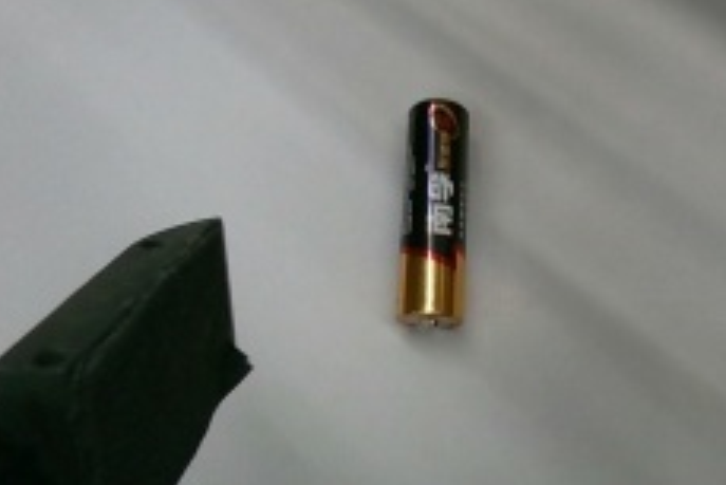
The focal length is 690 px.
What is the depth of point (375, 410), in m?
0.142
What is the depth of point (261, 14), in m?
0.182
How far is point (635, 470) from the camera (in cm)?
13.4
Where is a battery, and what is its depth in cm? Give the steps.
Location: (439, 118)
Edge pixels: (430, 328), (436, 100)
Size in pixels = √((436 - 430)² + (328 - 100)²) = 228 px
Physical size ≈ 5.1 cm
Distance = focal length × physical size / size in pixels = 690 × 5.1 / 228 = 15.4 cm
